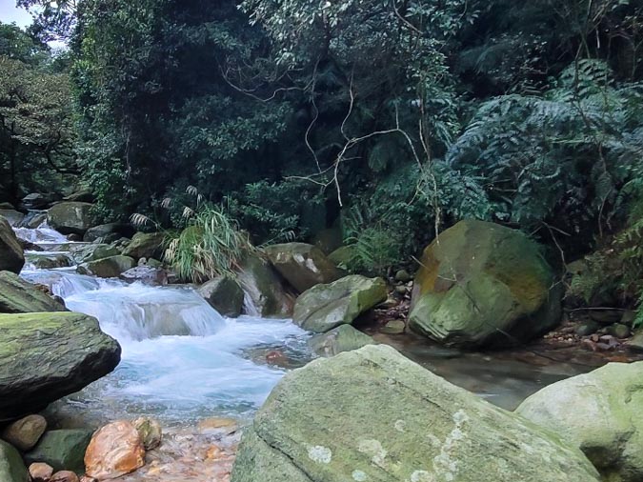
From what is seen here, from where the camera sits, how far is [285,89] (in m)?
8.27

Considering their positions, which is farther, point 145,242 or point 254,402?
point 145,242

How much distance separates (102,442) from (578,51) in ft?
19.7

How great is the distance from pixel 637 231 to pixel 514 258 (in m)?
1.13

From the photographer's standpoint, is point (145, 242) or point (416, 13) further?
point (145, 242)

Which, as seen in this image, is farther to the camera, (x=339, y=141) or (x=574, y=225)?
(x=339, y=141)

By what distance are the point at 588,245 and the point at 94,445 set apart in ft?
18.8

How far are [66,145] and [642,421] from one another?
49.1 feet

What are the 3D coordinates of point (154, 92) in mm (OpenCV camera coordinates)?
(-2979, -2610, 8412)

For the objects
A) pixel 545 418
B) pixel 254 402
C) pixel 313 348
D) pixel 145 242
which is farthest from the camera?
pixel 145 242

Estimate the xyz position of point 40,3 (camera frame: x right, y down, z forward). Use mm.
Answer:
(-7369, -6203, 12140)

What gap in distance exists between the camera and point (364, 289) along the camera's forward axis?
249 inches

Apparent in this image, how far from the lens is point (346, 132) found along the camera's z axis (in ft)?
27.0

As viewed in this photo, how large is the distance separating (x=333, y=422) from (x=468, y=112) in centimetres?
641

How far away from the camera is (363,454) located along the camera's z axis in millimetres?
1478

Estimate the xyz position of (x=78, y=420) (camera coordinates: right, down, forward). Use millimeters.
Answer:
(-1765, 1301, 3284)

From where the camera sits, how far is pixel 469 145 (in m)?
6.15

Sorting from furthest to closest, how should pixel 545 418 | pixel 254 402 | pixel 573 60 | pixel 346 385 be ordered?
pixel 573 60
pixel 254 402
pixel 545 418
pixel 346 385

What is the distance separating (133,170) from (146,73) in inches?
73.3

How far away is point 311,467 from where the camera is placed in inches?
57.6

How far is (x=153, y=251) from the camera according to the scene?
841 cm

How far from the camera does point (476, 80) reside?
26.0 ft

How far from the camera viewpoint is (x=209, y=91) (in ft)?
28.5
